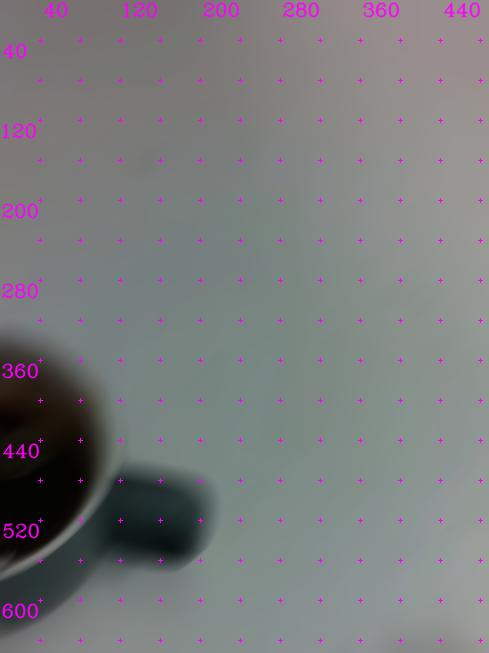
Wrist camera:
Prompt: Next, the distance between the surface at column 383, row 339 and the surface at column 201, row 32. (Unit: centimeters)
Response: 19.9

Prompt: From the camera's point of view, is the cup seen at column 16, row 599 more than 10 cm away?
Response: Yes.

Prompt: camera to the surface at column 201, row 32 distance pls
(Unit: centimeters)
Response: 44.4

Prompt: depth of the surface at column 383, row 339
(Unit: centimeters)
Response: 38.2

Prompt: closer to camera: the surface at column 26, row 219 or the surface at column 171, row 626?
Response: surface at column 171, row 626

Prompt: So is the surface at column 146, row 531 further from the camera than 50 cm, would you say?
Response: No.

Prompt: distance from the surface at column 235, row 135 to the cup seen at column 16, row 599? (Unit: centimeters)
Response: 25.9

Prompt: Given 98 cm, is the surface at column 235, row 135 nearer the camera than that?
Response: Yes.

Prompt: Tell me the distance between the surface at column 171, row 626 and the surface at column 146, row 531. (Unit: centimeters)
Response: 6.8

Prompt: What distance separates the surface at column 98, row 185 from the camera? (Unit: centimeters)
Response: 38.4

